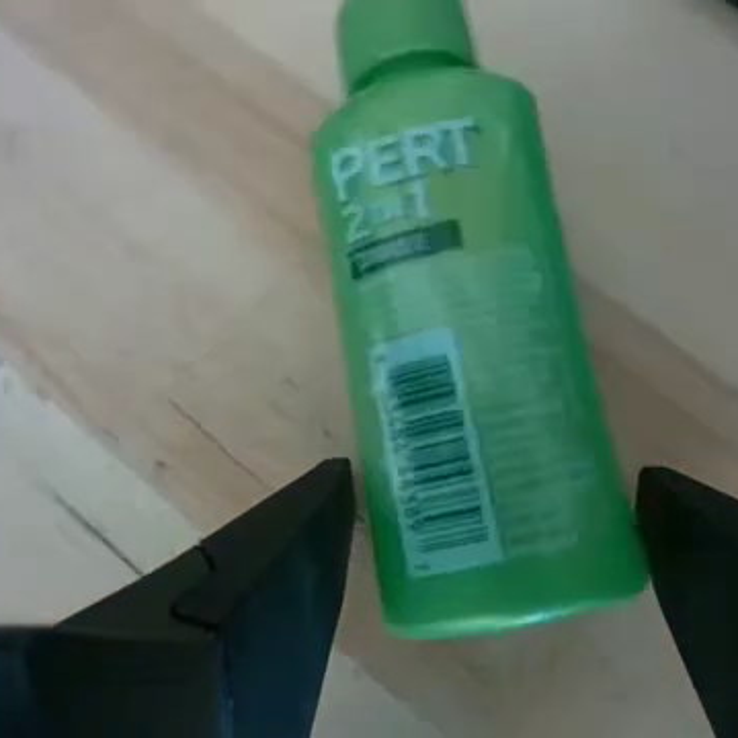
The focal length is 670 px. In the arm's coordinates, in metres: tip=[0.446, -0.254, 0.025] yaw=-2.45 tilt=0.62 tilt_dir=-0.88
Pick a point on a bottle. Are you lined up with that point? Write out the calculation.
Bottle: pixel (505, 540)
Going straight down, the gripper lands at: (497, 491)
Offset right in the image ≈ -0.001 m
Offset up in the image ≈ -0.009 m
Image right, in the arm's axes = (cos(yaw), sin(yaw)) = (cos(-2.45), sin(-2.45)) = (-0.770, -0.638)
Image up, in the arm's axes = (-sin(yaw), cos(yaw)) = (0.638, -0.770)
Move = offset right × image right + offset up × image up = -0.001 × (-0.770, -0.638) + (-0.009) × (0.638, -0.770) = (-0.005, 0.008) m
Goal = tip + move = (0.446, -0.254) + (-0.005, 0.008) = (0.441, -0.246) m
Length of the move = √((-0.005)² + 0.008²) = 0.009 m
Lined up (within 0.02 m)? 0.009 < 0.02, so yes
